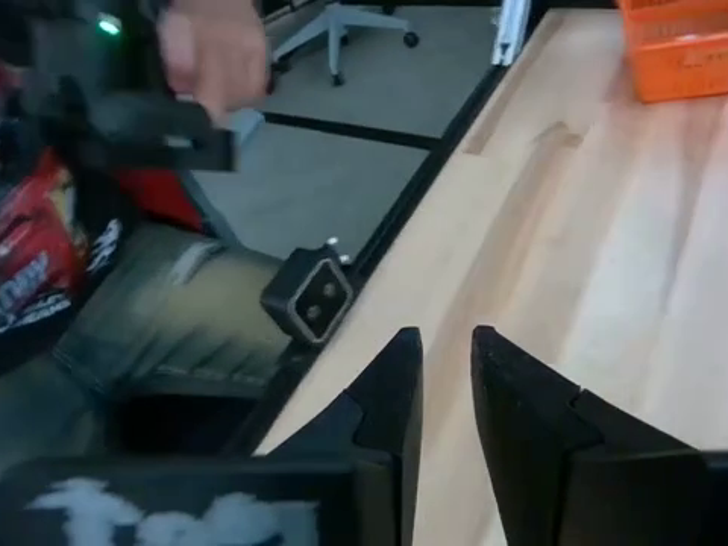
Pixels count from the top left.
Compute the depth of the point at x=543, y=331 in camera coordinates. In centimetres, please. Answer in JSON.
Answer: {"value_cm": 29.1}
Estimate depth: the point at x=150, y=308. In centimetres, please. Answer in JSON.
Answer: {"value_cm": 61.7}
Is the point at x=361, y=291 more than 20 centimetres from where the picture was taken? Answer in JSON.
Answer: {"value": true}
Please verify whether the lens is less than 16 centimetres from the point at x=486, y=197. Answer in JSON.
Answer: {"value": false}
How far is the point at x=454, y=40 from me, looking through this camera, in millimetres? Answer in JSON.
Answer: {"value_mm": 2044}
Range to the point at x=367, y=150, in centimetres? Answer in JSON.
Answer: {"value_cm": 177.3}
